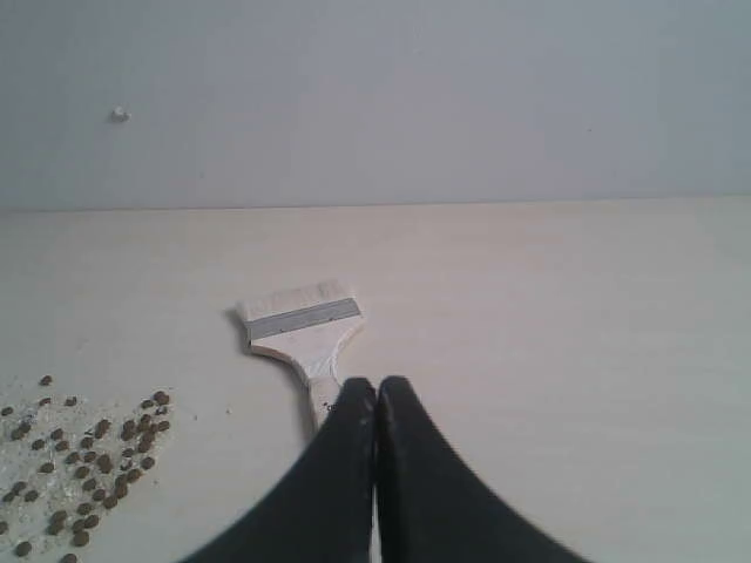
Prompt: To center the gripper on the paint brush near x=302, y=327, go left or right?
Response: Left

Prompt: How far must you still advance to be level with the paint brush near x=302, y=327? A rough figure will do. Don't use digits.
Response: Thirty-three centimetres

